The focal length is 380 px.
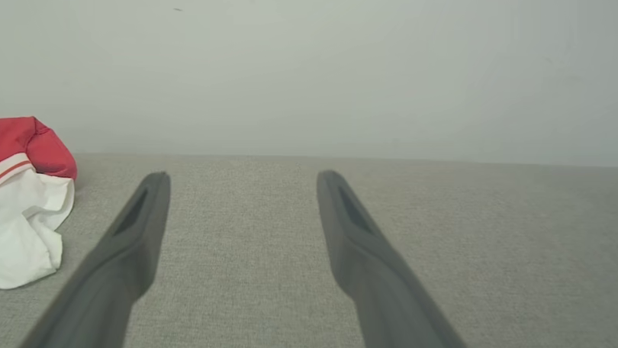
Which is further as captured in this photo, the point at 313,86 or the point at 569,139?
the point at 569,139

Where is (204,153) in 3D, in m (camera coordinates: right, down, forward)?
(-0.192, -0.037, 0.665)

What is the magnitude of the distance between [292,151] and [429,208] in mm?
339

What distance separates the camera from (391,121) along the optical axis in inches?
26.54

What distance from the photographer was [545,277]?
31.1 cm

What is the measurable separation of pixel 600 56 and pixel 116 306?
0.81m

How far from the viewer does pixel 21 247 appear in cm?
26.5

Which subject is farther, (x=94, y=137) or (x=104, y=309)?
(x=94, y=137)

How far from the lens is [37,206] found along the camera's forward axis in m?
0.30

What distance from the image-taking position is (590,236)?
36.4cm

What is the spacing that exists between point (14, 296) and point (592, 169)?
0.64 metres

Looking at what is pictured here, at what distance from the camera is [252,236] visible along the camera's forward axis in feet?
1.05

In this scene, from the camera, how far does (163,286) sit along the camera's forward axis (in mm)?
264

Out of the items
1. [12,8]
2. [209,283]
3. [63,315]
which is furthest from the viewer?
[12,8]

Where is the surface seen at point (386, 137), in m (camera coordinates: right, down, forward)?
(0.136, -0.066, 0.688)

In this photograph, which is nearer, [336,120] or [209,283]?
[209,283]

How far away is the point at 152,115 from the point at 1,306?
17.41 inches

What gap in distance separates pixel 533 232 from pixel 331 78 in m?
0.38

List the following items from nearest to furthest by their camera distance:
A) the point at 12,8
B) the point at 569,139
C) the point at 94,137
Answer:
the point at 12,8
the point at 94,137
the point at 569,139

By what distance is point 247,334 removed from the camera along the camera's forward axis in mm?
240

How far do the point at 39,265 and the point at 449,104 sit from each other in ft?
2.08

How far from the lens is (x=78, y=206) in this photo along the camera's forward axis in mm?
342

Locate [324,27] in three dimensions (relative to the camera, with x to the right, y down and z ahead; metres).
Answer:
(0.024, -0.232, 0.585)
